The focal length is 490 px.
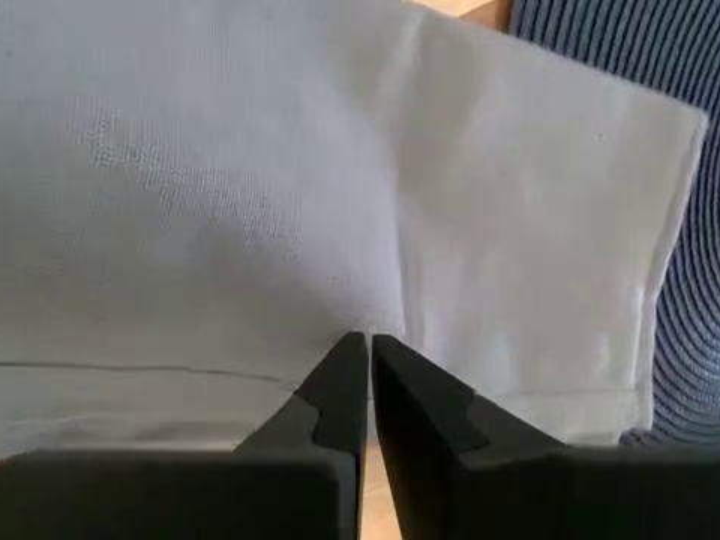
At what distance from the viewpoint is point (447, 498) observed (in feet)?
0.20

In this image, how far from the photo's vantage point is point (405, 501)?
8.0cm

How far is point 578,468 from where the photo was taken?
3.6 cm

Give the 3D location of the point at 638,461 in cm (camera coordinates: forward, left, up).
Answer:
(3.6, -2.0, -1.4)

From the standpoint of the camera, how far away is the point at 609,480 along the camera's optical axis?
36mm

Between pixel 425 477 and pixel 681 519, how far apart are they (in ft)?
0.12

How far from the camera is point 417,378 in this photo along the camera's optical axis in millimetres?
80

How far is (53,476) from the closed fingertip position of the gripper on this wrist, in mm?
82

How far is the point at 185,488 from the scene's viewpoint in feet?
0.11

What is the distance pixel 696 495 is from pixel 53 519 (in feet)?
0.15

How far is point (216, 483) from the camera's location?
33 millimetres

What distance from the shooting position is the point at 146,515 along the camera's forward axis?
3.4cm

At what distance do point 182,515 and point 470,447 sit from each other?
0.122ft

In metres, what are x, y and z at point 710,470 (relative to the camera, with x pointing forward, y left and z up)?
(0.036, -0.025, -0.014)

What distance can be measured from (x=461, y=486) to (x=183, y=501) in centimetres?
3.5

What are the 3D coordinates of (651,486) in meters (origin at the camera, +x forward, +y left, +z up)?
(0.036, -0.021, -0.016)

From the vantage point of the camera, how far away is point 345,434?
0.06 metres
